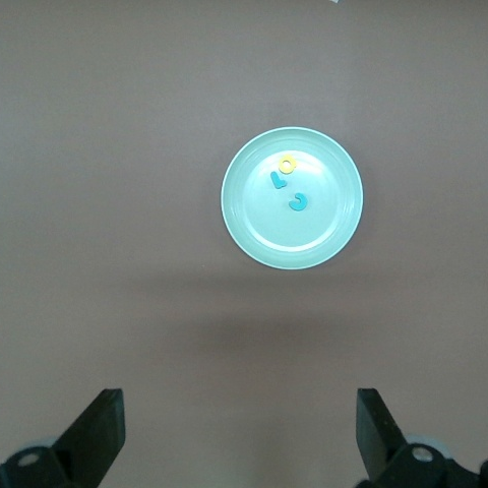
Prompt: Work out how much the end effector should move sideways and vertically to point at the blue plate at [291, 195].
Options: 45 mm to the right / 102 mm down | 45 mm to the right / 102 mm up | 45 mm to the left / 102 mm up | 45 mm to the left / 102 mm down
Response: 45 mm to the right / 102 mm up

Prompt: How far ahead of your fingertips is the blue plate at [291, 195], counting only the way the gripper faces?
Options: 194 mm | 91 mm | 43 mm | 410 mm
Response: 410 mm

